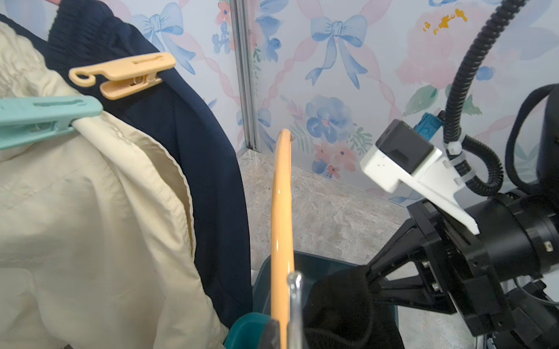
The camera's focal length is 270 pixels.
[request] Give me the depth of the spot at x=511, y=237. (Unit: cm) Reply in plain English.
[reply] The range from the camera to the spot at x=511, y=237 is 18.4 centimetres.
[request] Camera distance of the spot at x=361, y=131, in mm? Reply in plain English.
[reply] Seen from the camera, the spot at x=361, y=131 lies at a depth of 736 millimetres.
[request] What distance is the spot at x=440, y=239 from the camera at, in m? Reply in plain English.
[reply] The spot at x=440, y=239 lies at roughly 0.196 metres from the camera.
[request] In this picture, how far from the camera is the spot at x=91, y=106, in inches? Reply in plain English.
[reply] Looking through the camera, the spot at x=91, y=106 is about 7.0 inches away.
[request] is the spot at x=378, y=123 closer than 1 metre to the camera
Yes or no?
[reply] Yes
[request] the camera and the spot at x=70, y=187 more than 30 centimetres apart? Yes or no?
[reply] No
